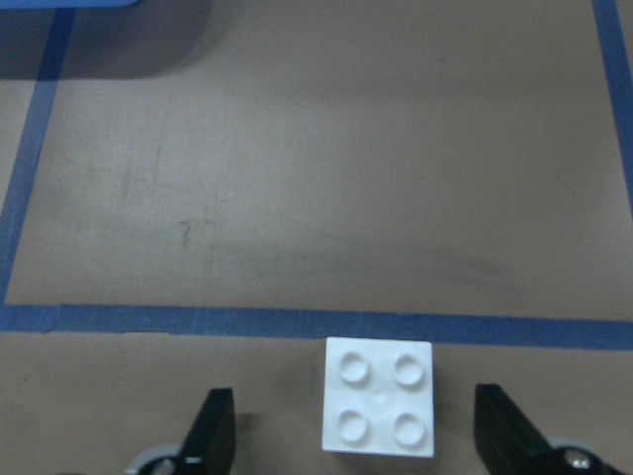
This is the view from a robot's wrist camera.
**Question:** What is the distance between the camera and pixel (230, 284)?
1) 167 mm 2) 45 mm 3) 87 mm
**Answer:** 1

**Question:** What is the distance between the camera and pixel (280, 274)?
1) 362 mm 2) 78 mm 3) 168 mm
**Answer:** 3

**Question:** What is the distance between the camera and pixel (136, 159)?
1) 129 mm 2) 185 mm 3) 264 mm 4) 91 mm
**Answer:** 2

**Question:** What is the distance between the camera and pixel (446, 193)?
1) 102 mm 2) 174 mm
**Answer:** 2

**Question:** What is the distance between the camera and pixel (581, 57)?
1) 190 mm 2) 100 mm
**Answer:** 1

**Question:** What is the distance between the camera and pixel (95, 57)?
1) 428 mm 2) 200 mm
**Answer:** 2

